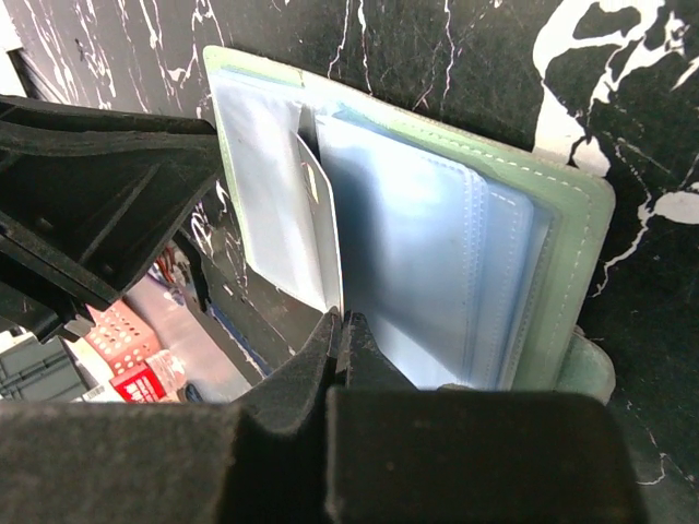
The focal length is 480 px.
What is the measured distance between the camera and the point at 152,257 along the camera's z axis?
0.654 ft

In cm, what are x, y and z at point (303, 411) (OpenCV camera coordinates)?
(-0.7, 2.2, 7.1)

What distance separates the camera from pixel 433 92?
4.48 inches

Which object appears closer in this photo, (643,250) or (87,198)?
(643,250)

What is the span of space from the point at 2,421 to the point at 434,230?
0.345 ft

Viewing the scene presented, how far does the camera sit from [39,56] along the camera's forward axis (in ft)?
1.51

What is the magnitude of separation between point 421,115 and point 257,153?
8.3cm

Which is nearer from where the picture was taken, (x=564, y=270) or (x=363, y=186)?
(x=564, y=270)

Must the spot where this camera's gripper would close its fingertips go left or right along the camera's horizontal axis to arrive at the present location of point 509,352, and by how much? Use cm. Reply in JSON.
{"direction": "right", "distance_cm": 4.4}

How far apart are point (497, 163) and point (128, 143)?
137mm

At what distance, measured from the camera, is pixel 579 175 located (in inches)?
3.59

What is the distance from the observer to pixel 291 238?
0.624 feet

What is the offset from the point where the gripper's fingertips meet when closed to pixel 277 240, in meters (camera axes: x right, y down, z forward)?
(-0.028, -0.028, 0.051)

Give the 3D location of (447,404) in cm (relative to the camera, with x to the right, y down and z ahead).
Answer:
(0.7, 1.0, 3.3)

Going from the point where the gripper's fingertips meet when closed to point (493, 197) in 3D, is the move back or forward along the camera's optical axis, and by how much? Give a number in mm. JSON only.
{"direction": "back", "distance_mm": 42}

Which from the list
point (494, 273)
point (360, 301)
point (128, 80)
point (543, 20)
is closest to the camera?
point (543, 20)

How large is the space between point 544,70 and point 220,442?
0.09 m

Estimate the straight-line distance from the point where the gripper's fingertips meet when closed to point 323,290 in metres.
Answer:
0.04

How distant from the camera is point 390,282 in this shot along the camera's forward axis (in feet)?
0.49

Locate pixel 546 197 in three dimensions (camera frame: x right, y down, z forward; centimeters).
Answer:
(4.2, -1.4, 9.8)

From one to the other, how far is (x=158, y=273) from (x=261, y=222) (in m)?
0.32

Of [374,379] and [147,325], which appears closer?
[374,379]

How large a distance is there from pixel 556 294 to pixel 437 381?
0.193ft

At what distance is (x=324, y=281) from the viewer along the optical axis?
0.18 metres

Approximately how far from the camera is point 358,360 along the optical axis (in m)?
0.10

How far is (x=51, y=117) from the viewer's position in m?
0.18

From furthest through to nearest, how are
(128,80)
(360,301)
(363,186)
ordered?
(128,80), (360,301), (363,186)
